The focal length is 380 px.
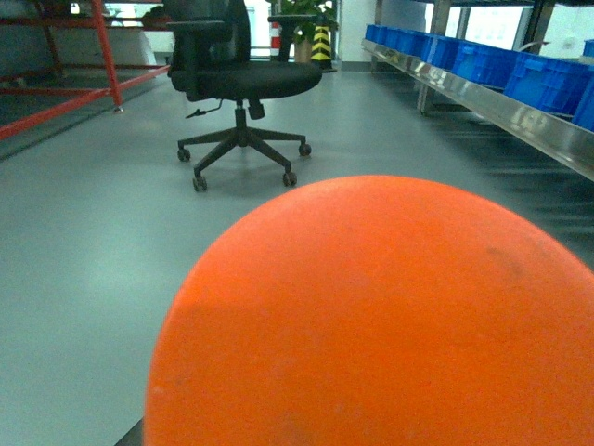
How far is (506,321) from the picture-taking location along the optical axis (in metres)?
0.073

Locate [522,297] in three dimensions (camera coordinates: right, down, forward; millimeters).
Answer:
(45, 14, 76)

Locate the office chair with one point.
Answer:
[242, 80]

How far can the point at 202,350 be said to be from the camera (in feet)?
0.240

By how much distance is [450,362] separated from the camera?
0.223ft

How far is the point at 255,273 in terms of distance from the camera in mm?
82

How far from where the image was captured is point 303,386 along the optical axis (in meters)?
0.067

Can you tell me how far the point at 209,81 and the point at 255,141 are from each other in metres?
0.351

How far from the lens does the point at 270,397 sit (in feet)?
0.218

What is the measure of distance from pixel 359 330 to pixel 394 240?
0.024 meters

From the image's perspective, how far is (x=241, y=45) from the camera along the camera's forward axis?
1.710m

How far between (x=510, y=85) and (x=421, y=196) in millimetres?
1614

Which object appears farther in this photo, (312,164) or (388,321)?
(312,164)

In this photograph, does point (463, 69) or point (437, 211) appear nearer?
point (437, 211)

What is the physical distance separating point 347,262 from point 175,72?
160.0 cm

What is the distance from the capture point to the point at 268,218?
9.5cm

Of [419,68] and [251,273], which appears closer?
[251,273]

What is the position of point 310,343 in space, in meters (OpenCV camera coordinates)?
(0.001, 0.021, 0.071)
